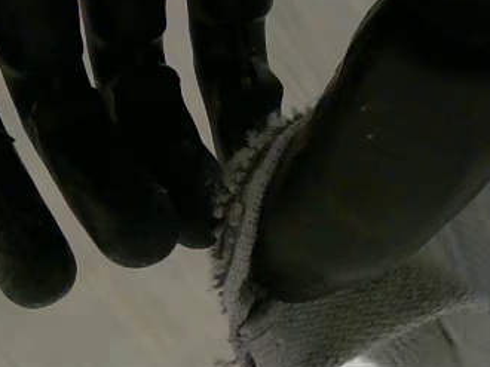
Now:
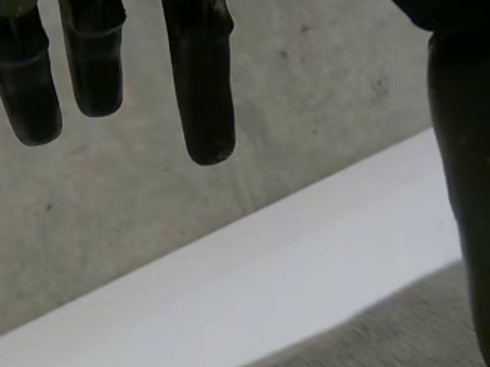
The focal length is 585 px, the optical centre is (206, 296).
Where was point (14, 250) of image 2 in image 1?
[229, 354]
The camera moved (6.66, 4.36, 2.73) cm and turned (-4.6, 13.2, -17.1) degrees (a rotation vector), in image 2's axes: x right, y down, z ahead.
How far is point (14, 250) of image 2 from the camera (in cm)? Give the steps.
Same point in image 1: (229, 354)
Lens distortion: small
With the camera's turn undone = (229, 354) rotated by (4.6, -13.2, 17.1) degrees = (84, 292)
Parallax in x = 84 − 14 = 70 px
Pixels from centre = 84 − 206 = -122 px
Depth = (focal length × move right − pixels from centre × move ahead) / parallax = (585 × 6.66 − (-122) × 2.73) / 70 = (3896.1 − (-333.06)) / 70 = 4229.16 / 70 = 60.4 cm
